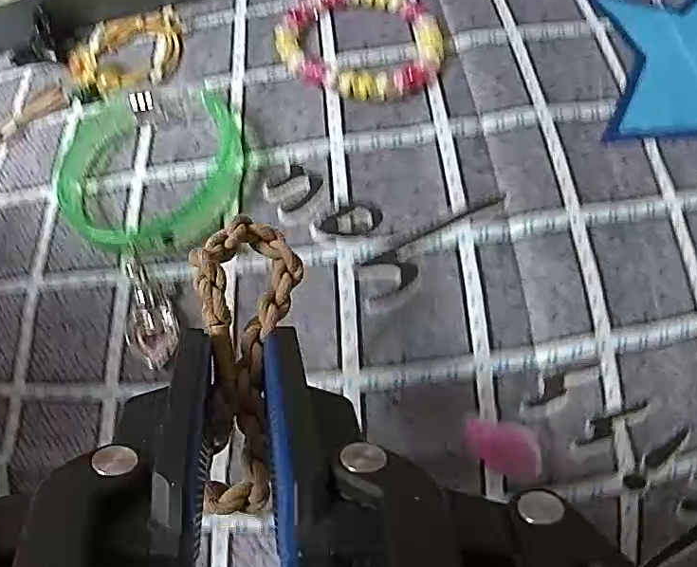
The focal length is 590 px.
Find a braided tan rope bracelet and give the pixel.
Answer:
[248,276]

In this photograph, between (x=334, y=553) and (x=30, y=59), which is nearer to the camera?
(x=334, y=553)

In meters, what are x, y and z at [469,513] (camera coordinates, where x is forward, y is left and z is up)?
(0.075, -0.018, -0.032)

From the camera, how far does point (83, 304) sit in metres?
0.196

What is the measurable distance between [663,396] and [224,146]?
0.177 metres

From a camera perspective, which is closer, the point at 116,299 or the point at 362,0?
the point at 116,299

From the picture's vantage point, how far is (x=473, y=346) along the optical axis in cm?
17.3

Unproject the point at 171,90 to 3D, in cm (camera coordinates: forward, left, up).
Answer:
(23.4, 7.5, 8.3)

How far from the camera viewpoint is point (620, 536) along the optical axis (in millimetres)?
142

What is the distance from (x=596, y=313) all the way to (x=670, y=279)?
1.19 inches

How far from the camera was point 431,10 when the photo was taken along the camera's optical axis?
23.2cm

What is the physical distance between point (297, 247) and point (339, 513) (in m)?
0.130

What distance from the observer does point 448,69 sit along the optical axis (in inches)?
8.55

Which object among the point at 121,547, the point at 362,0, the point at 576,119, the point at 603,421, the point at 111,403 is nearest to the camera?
the point at 121,547

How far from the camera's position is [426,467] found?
0.160 meters

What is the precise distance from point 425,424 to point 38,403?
130 millimetres

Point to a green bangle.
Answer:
[154,172]

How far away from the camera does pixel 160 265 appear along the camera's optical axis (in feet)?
0.652

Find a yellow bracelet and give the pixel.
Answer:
[130, 53]

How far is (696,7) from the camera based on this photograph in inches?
8.49
